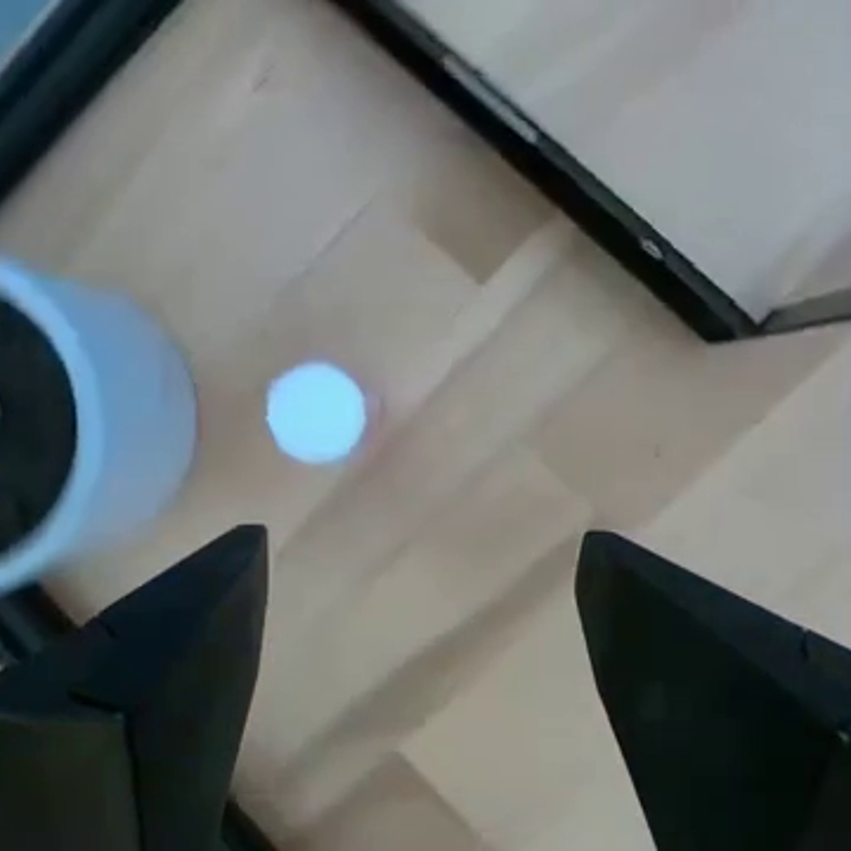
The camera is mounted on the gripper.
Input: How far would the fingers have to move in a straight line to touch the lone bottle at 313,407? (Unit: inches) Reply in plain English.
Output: The distance separating the lone bottle at 313,407 from the fingertips is 4.0 in.
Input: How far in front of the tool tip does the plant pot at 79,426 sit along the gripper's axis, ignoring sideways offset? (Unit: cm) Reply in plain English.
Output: The plant pot at 79,426 lies ahead of the gripper tips, along the gripper axis, by 9.8 cm.
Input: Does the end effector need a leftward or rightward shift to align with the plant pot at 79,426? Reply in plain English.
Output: The plant pot at 79,426 lies to the gripper's left.
